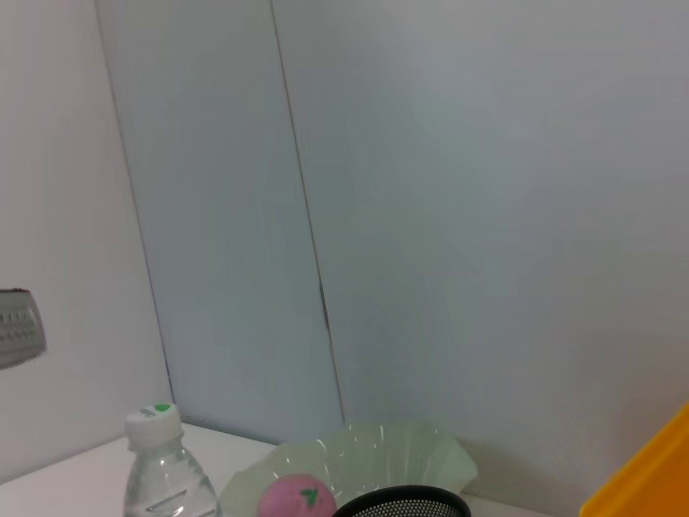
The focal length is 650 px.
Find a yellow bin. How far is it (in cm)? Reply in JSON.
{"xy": [651, 485], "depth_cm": 35.7}
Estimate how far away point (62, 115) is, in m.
0.897
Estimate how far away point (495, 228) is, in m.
0.526
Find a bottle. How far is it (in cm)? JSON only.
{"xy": [168, 485], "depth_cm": 39.5}
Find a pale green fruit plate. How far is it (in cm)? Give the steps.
Location: (364, 458)
Opposite edges: (232, 479), (465, 451)
Apparent size = sqrt((465 - 232)**2 + (479 - 451)**2) = 235 px
True size ~ 21.3 cm
Distance = focal length * true size / apparent size = 650 * 21.3 / 235 = 58.9 cm
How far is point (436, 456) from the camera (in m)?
0.589
